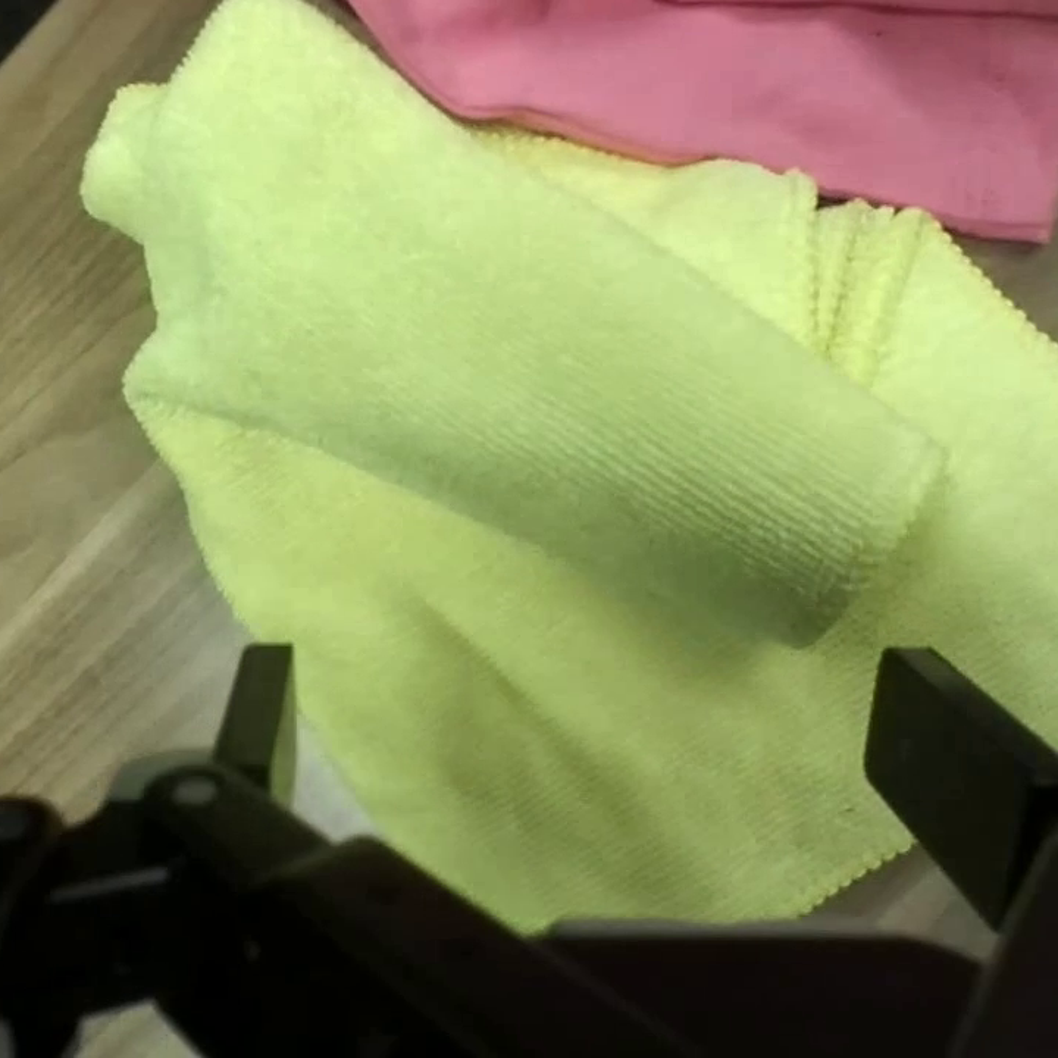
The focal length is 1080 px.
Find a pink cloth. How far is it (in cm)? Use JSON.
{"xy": [775, 90], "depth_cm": 21.7}
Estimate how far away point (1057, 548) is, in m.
0.195
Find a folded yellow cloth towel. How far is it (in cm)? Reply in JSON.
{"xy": [572, 441], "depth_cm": 18.1}
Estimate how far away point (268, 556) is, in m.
0.227
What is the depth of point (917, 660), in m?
0.150
